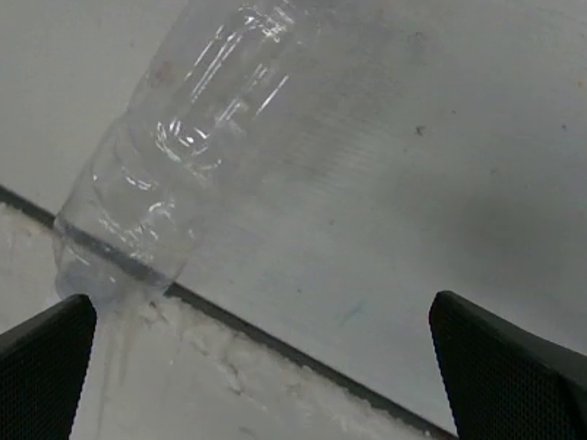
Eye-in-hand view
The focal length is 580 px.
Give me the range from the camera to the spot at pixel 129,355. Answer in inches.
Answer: It's about 12.5 inches away.
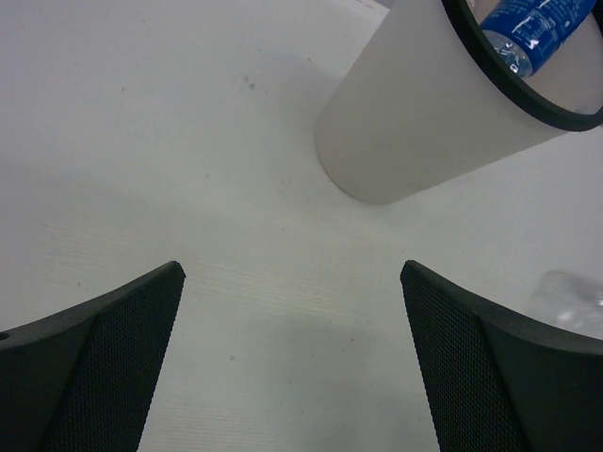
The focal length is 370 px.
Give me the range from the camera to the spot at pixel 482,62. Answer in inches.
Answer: It's about 9.1 inches away.
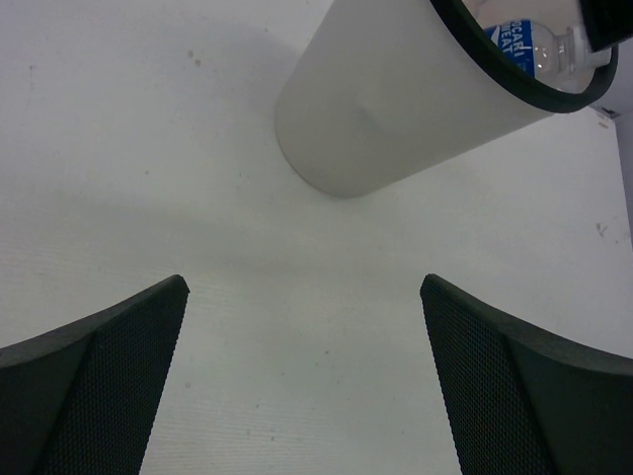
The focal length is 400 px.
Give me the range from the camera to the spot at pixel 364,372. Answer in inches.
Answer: It's about 16.0 inches away.
